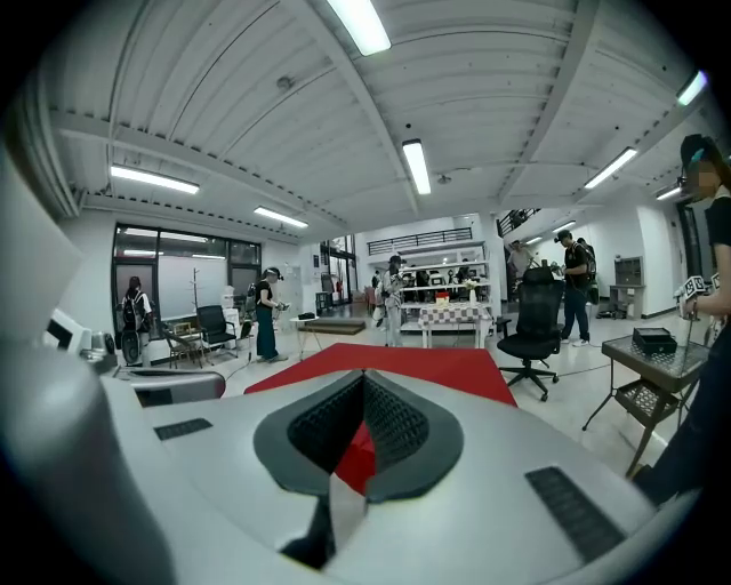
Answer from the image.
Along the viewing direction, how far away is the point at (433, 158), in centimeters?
202.3
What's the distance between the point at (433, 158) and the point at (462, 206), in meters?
1.769
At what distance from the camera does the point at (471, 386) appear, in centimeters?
42.3
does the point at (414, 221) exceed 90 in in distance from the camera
Yes
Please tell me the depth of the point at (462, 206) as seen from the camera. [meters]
3.353
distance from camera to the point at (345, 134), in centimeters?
156.7
